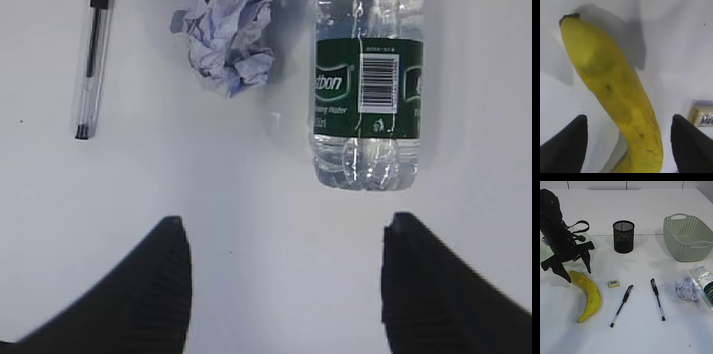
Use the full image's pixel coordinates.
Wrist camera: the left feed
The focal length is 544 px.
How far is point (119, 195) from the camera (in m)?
0.354
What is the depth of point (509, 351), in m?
0.070
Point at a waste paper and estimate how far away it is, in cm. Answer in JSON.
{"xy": [228, 23], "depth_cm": 28.8}
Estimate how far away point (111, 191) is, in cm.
35.4
